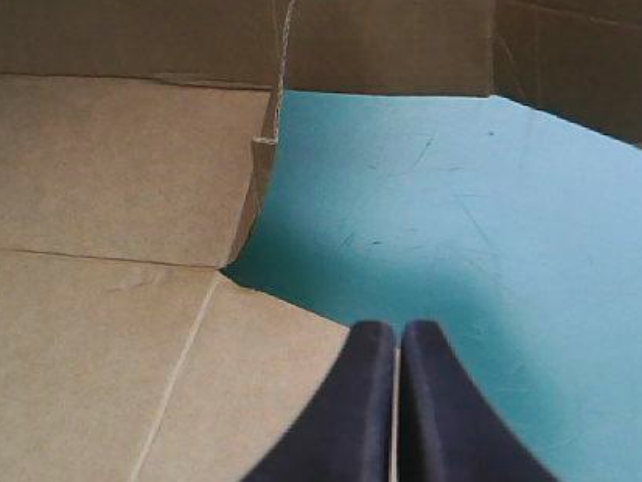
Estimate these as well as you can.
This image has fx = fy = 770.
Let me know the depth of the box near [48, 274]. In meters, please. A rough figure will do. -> 0.36 m
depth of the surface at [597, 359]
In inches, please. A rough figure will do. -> 13 in
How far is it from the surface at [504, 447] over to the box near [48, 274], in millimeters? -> 305 mm
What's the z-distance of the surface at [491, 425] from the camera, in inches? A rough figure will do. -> 3 in
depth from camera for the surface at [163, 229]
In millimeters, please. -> 370 mm
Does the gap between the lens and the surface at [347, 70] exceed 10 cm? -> Yes
